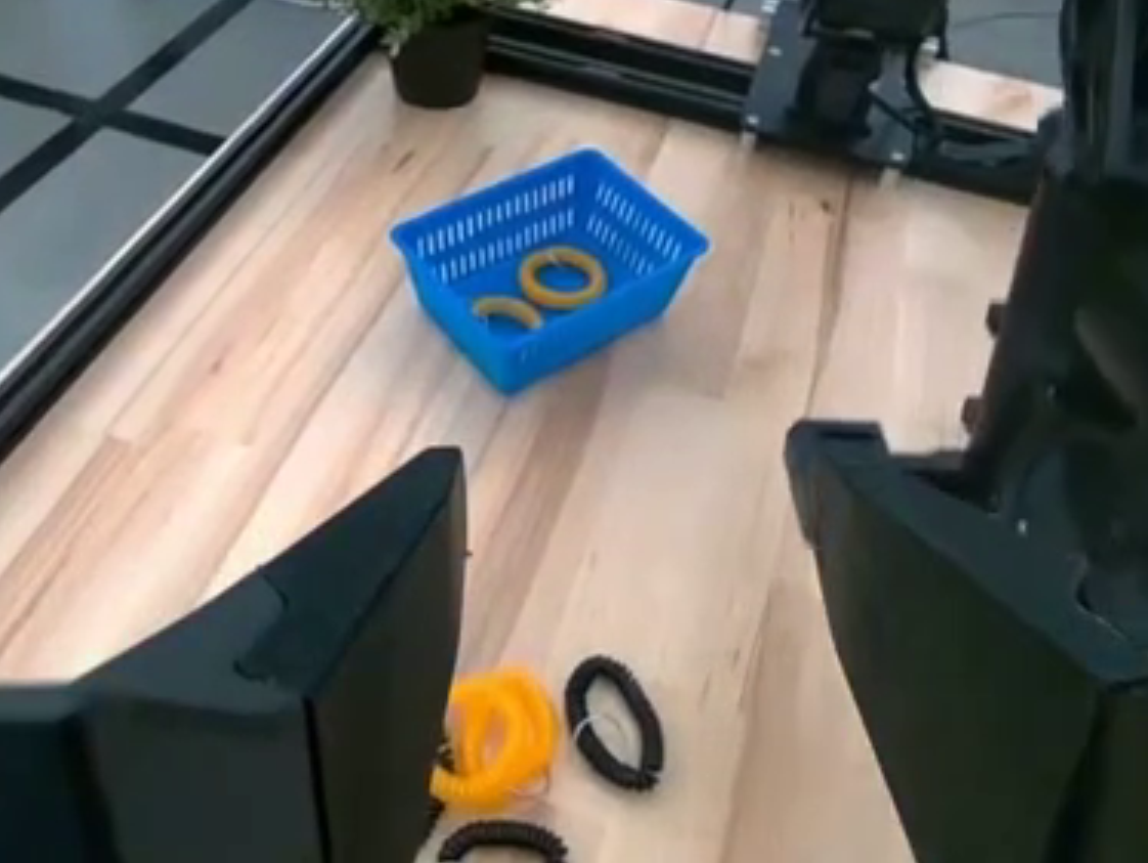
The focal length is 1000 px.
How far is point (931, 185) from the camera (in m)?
0.74
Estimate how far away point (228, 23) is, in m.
2.39
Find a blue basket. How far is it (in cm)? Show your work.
Position in the image: (578, 204)
Opposite edges: (514, 175), (603, 346)
Apparent span = √((603 - 514)² + (346 - 175)²) = 193 px
Real span ≈ 12.1 cm
Depth = focal length · real span / apparent span = 1000 · 12.1 / 193 = 62.7 cm
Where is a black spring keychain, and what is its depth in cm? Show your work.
Position in the image: (624, 775)
Opposite edges: (583, 664), (646, 790)
Apparent span = √((646 - 583)² + (790 - 664)²) = 141 px
Real span ≈ 5.9 cm
Depth = focal length · real span / apparent span = 1000 · 5.9 / 141 = 41.8 cm
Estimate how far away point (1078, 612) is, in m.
0.07
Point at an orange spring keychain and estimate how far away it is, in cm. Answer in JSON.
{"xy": [501, 704], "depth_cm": 43.1}
